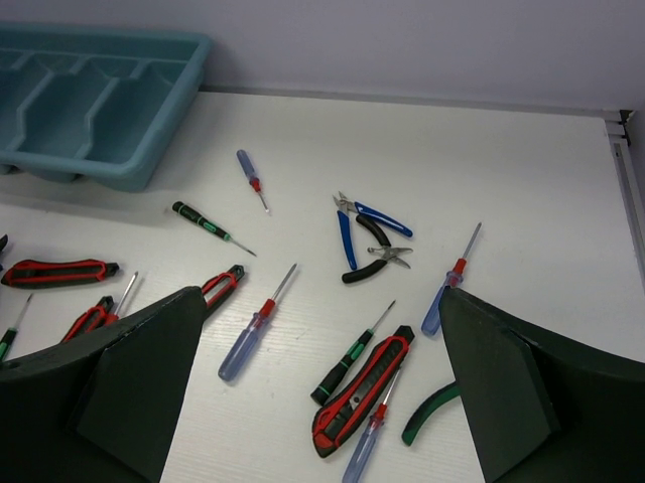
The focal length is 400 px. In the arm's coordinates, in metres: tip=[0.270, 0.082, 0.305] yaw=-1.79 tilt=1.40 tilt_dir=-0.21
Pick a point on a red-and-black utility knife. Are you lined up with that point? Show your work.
Red-and-black utility knife: pixel (339, 418)
Spot straight below the gripper: (346, 409)
Offset right in the image ≈ -0.007 m
Offset up in the image ≈ -0.008 m
Image right, in the arm's axes = (cos(yaw), sin(yaw)) = (cos(-1.79), sin(-1.79)) = (-0.217, -0.976)
Image up, in the arm's axes = (-sin(yaw), cos(yaw)) = (0.976, -0.217)
Move = offset right · image right + offset up · image up = -0.007 · (-0.217, -0.976) + (-0.008) · (0.976, -0.217) = (-0.006, 0.009) m
Target = tip + move = (0.270, 0.082) + (-0.006, 0.009) = (0.264, 0.091) m
Distance to move = √((-0.006)² + 0.009²) = 0.011 m
Lined up (within 0.02 m)? 0.011 < 0.02, so yes
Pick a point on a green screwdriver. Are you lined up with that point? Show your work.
Green screwdriver: pixel (333, 379)
Spot straight below the gripper: (346, 409)
Offset right in the image ≈ -0.014 m
Offset up in the image ≈ 0.030 m
Image right, in the arm's axes = (cos(yaw), sin(yaw)) = (cos(-1.79), sin(-1.79)) = (-0.217, -0.976)
Image up, in the arm's axes = (-sin(yaw), cos(yaw)) = (0.976, -0.217)
Move = offset right · image right + offset up · image up = -0.014 · (-0.217, -0.976) + 0.030 · (0.976, -0.217) = (0.032, 0.007) m
Target = tip + move = (0.270, 0.082) + (0.032, 0.007) = (0.302, 0.089) m
Distance to move = √(0.032² + 0.007²) = 0.033 m
Lined up (within 0.02 m)? 0.033 ≥ 0.02, so no
